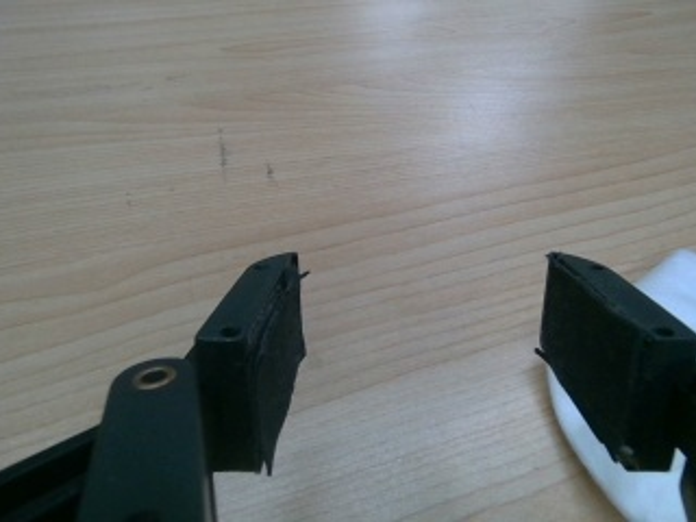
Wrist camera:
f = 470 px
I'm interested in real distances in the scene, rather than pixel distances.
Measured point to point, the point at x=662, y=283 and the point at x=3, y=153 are 29.9 cm apart.
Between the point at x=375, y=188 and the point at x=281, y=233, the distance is 5.1 cm.
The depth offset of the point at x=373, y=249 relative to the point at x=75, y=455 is 13.6 cm.
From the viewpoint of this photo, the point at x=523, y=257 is 20.1 cm away.
